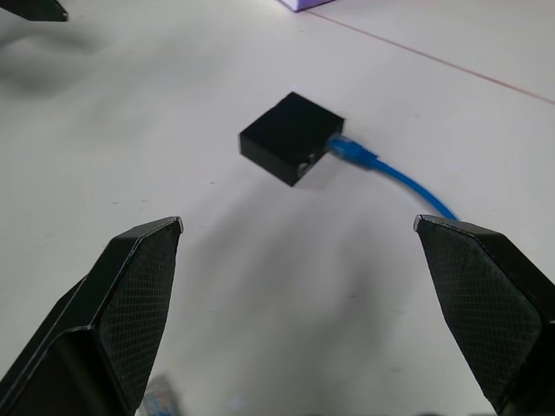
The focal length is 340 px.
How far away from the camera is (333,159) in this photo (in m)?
0.223

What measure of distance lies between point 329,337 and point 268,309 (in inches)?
1.25

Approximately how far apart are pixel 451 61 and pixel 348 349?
252mm

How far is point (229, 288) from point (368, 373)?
75mm

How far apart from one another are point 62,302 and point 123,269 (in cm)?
1.2

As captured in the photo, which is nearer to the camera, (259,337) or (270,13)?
(259,337)

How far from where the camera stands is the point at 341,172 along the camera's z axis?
216mm

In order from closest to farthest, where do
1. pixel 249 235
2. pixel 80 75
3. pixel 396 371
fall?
pixel 396 371, pixel 249 235, pixel 80 75

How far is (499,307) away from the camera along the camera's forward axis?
0.067 metres

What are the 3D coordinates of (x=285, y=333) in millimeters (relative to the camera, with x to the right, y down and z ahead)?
(6, 59, 162)

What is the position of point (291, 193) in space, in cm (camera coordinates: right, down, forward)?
(1.1, -0.9, 20.9)

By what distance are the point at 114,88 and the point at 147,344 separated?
0.241 meters

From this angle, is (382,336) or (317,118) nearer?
(382,336)

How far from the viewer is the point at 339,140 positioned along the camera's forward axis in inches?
8.25

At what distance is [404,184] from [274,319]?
11.3 cm

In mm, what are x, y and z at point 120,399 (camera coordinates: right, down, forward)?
(-29, 36, 64)

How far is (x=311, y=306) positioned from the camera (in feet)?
0.552

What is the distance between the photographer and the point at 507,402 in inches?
2.57

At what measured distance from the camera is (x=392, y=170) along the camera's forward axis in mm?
205

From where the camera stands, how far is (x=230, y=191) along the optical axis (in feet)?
0.695

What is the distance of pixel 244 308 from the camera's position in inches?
6.57

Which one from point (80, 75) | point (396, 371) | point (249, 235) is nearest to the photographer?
point (396, 371)

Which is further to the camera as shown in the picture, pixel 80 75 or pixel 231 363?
pixel 80 75
